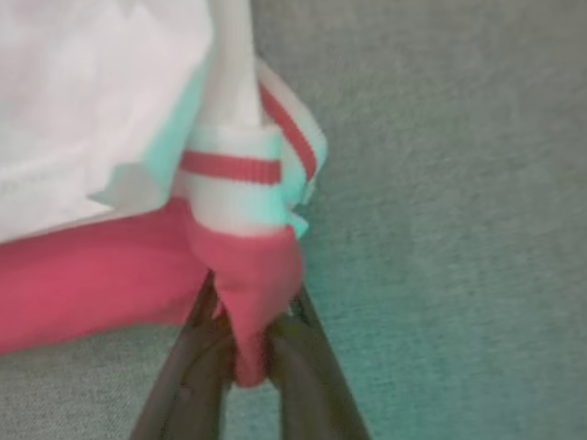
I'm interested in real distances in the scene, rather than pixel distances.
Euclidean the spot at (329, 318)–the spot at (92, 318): 66 millimeters.
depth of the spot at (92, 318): 107 millimeters.
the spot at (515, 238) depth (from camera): 133 millimeters.
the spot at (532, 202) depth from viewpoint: 135 millimeters.
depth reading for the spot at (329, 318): 128 millimeters.
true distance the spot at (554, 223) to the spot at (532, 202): 9 millimeters.
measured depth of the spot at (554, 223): 134 millimeters.
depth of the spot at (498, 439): 128 millimeters.
